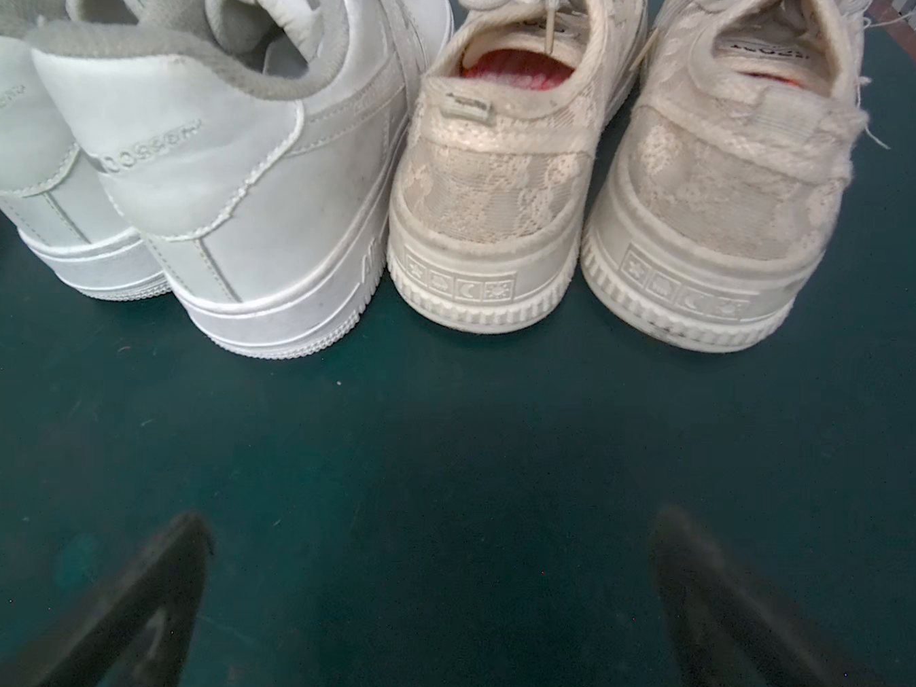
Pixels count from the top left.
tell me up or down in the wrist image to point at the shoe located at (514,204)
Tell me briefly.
Up from the camera's view.
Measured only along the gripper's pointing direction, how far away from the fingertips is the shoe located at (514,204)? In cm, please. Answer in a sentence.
The shoe located at (514,204) is 8.0 centimeters ahead.
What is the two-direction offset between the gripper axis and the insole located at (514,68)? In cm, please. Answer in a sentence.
Move the gripper 3.7 centimeters right and 7.8 centimeters up.
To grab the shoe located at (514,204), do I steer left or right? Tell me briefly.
Right, I think.
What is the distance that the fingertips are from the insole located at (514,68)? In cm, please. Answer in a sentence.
I estimate 15.6 centimeters.
